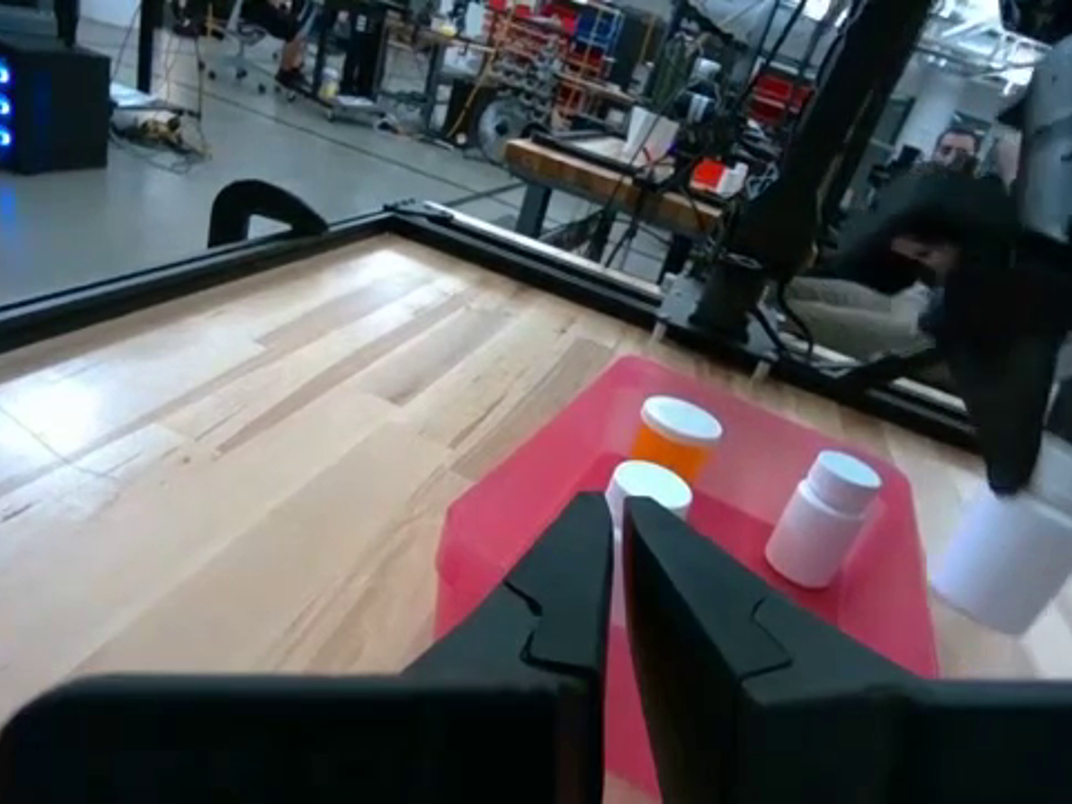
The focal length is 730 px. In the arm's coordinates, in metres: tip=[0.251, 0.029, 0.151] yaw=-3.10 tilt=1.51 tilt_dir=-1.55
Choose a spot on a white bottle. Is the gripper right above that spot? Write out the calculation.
White bottle: pixel (822, 512)
Where the gripper would land: below the picture
Offset right in the picture ≈ 0.168 m
Offset up in the picture ≈ 0.239 m
Picture right, in the arm's axes = (cos(yaw), sin(yaw)) = (cos(-3.10), sin(-3.10)) = (-0.999, -0.042)
Picture up, in the arm's axes = (-sin(yaw), cos(yaw)) = (0.042, -0.999)
Move = offset right × picture right + offset up × picture up = 0.168 × (-0.999, -0.042) + 0.239 × (0.042, -0.999) = (-0.158, -0.246) m
New position = tip + move = (0.251, 0.029) + (-0.158, -0.246) = (0.093, -0.217) m
Distance to move = √((-0.158)² + (-0.246)²) = 0.292 m
Lined up (within 0.02 m)? 0.292 ≥ 0.02, so no
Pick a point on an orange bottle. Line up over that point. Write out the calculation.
Orange bottle: pixel (680, 425)
Where the gripper would land: below the picture
Offset right in the picture ≈ 0.082 m
Offset up in the picture ≈ 0.258 m
Picture right, in the arm's axes = (cos(yaw), sin(yaw)) = (cos(-3.10), sin(-3.10)) = (-0.999, -0.042)
Picture up, in the arm's axes = (-sin(yaw), cos(yaw)) = (0.042, -0.999)
Move = offset right × picture right + offset up × picture up = 0.082 × (-0.999, -0.042) + 0.258 × (0.042, -0.999) = (-0.071, -0.261) m
New position = tip + move = (0.251, 0.029) + (-0.071, -0.261) = (0.180, -0.232) m
Distance to move = √((-0.071)² + (-0.261)²) = 0.270 m
Lined up before moving (within 0.02 m)? 0.270 ≥ 0.02, so no
